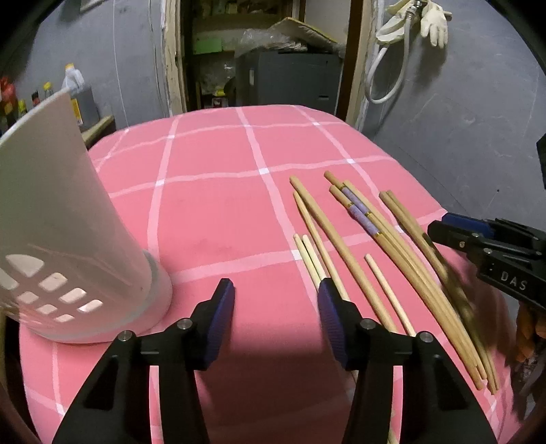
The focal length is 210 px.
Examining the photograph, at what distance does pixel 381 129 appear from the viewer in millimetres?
781

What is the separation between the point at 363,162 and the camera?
0.766 feet

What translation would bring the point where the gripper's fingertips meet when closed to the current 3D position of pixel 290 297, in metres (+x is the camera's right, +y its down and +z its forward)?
(0.010, 0.008, -0.003)

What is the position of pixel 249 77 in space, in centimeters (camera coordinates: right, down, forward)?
(-13.6, -85.0, 93.0)

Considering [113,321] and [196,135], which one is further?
[196,135]

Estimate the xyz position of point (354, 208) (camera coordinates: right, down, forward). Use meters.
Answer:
(0.072, -0.020, 0.177)

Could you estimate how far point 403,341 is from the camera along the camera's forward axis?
0.066 metres

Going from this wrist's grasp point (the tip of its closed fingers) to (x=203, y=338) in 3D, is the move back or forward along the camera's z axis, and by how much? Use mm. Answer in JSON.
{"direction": "back", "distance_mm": 59}

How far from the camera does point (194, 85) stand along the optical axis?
1.099m

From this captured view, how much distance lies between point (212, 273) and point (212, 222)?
0.146 ft

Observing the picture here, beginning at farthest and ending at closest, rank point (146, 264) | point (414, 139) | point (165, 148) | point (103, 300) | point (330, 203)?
point (414, 139), point (165, 148), point (330, 203), point (146, 264), point (103, 300)

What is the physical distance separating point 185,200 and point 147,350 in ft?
0.452

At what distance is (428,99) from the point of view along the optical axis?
48.4cm

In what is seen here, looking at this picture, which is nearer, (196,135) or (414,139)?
(196,135)

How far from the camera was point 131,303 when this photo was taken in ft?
0.293

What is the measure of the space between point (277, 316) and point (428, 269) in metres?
0.134

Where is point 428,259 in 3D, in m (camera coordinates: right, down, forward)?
(0.137, 0.025, 0.147)

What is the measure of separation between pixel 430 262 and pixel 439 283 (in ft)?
0.071

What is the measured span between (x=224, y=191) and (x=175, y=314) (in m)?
0.115

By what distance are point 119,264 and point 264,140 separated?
224 mm

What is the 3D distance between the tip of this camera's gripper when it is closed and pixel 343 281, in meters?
0.048

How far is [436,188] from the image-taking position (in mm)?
585

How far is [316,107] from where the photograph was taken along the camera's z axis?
3.461 feet

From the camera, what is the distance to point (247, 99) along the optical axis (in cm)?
107.6

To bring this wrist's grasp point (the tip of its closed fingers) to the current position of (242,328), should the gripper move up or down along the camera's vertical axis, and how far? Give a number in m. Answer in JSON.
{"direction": "down", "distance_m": 0.023}

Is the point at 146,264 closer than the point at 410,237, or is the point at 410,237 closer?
the point at 146,264

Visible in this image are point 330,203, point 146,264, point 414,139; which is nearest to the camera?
point 146,264
